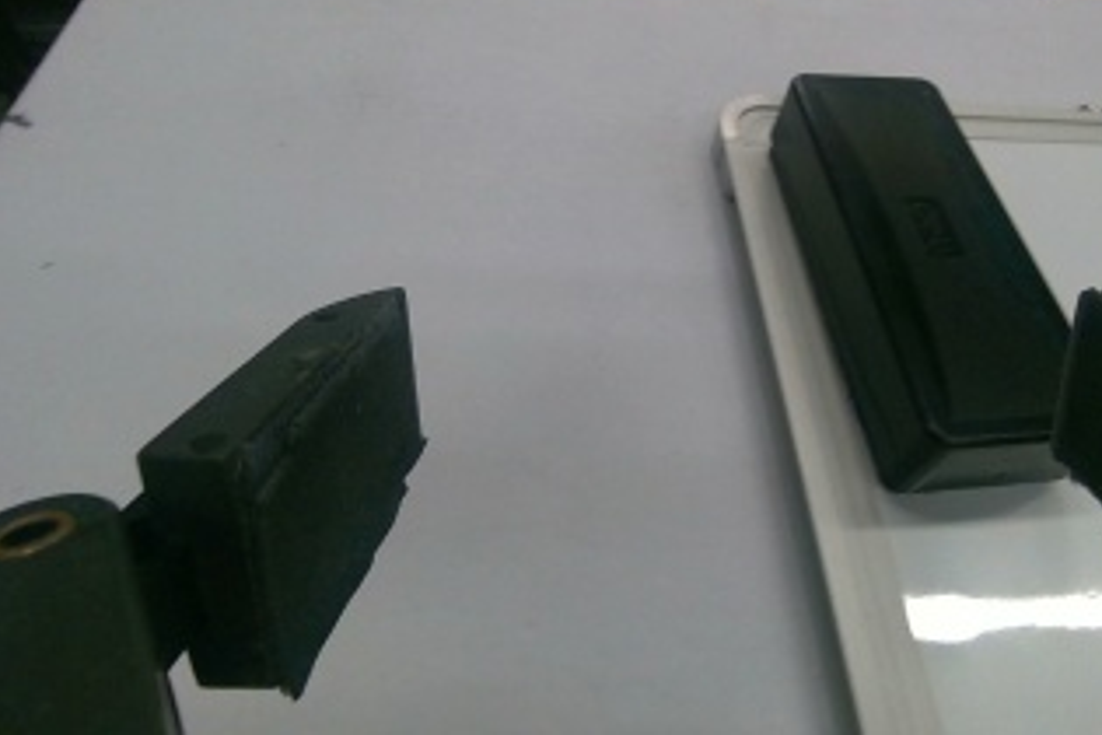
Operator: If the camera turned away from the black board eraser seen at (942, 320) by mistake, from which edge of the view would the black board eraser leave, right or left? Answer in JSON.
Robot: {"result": "right"}
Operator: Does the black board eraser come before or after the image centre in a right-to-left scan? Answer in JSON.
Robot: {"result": "before"}
